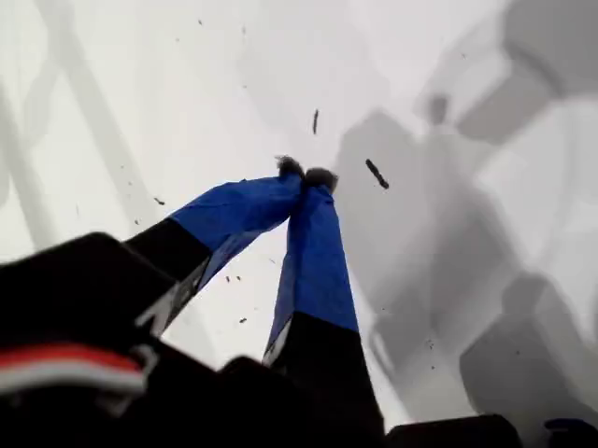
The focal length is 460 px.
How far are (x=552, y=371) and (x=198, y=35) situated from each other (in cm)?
24.0

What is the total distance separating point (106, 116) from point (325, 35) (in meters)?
0.216

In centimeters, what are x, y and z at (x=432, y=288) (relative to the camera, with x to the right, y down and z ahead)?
(5.7, 2.7, 19.4)

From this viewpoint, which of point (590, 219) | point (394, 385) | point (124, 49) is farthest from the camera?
point (124, 49)

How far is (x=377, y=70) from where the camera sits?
0.634ft

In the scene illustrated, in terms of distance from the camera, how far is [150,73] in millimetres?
303

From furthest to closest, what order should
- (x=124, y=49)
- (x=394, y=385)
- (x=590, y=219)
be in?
(x=124, y=49) > (x=394, y=385) > (x=590, y=219)

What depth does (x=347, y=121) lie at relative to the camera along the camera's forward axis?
0.687 ft

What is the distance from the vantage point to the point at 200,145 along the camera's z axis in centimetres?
28.2

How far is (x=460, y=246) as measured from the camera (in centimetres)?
18.2

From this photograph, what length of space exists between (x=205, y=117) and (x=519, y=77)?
17.6 centimetres

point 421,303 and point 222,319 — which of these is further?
point 222,319

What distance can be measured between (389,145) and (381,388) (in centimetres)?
11.7

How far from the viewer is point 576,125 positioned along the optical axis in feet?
0.488

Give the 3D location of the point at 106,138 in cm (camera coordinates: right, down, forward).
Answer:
(-14.7, -6.7, 35.9)

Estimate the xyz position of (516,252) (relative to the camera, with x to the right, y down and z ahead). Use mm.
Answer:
(80, 10, 169)

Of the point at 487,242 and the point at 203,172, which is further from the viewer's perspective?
the point at 203,172

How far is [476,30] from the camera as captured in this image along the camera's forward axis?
16.3 cm

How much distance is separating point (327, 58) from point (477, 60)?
0.069m

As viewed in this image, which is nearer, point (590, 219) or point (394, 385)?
point (590, 219)

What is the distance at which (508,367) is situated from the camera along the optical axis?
180 millimetres

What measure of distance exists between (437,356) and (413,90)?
4.43 inches

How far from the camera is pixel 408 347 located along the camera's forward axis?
0.208 m
